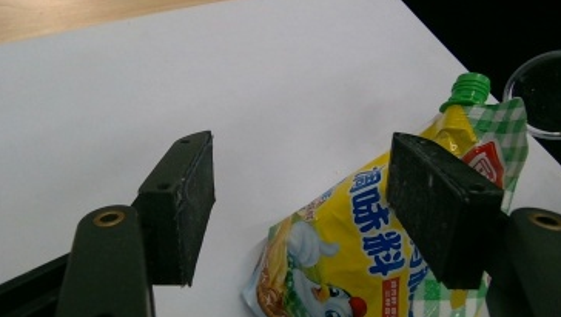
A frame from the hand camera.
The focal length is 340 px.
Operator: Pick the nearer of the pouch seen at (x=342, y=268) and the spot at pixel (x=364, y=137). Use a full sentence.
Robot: Of the pouch seen at (x=342, y=268) and the spot at pixel (x=364, y=137), the one in front from the camera's view is the pouch seen at (x=342, y=268).
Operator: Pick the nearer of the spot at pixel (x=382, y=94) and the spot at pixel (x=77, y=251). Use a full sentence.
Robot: Of the spot at pixel (x=382, y=94) and the spot at pixel (x=77, y=251), the one in front from the camera's view is the spot at pixel (x=77, y=251).
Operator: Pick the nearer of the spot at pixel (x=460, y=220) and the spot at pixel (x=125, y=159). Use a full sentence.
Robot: Of the spot at pixel (x=460, y=220) and the spot at pixel (x=125, y=159), the one in front from the camera's view is the spot at pixel (x=460, y=220).
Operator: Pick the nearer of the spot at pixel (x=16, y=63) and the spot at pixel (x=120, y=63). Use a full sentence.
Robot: Of the spot at pixel (x=16, y=63) and the spot at pixel (x=120, y=63), the one in front from the camera's view is the spot at pixel (x=16, y=63).
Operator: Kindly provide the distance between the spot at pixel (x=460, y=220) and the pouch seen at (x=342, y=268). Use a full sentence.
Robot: The distance separating the spot at pixel (x=460, y=220) and the pouch seen at (x=342, y=268) is roughly 12.5 centimetres.
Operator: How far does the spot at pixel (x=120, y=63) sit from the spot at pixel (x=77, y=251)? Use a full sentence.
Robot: The distance from the spot at pixel (x=77, y=251) to the spot at pixel (x=120, y=63) is 28.4 centimetres.
